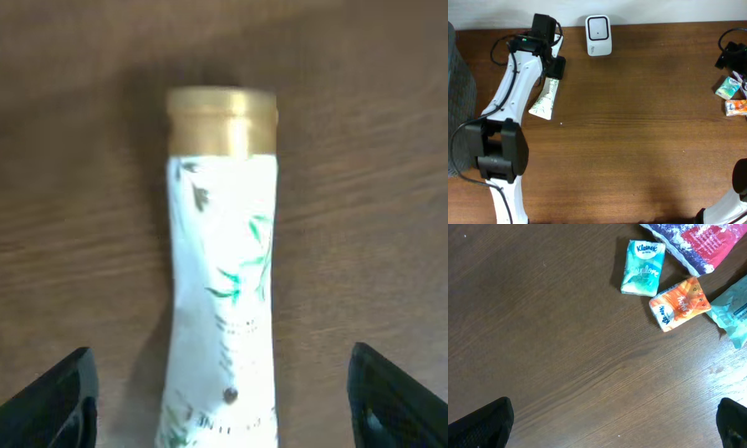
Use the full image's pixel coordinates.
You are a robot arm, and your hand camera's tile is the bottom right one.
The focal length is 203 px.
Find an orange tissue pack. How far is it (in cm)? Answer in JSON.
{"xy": [679, 303], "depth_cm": 29.3}
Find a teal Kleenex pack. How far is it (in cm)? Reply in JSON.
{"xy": [643, 266], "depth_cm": 28.6}
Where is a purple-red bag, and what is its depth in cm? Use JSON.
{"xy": [695, 239], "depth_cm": 25.2}
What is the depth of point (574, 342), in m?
0.337
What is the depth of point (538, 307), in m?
0.333
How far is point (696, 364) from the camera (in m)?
0.330
